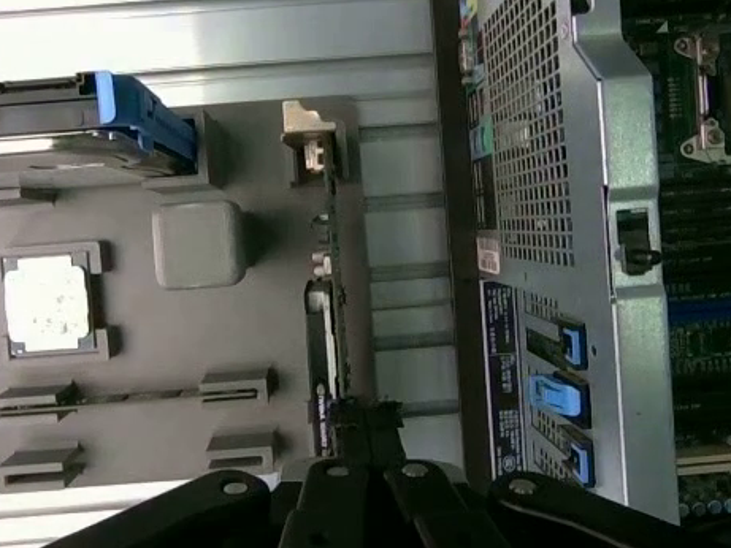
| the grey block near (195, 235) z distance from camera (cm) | 20.7 |
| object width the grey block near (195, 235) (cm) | 3.0 |
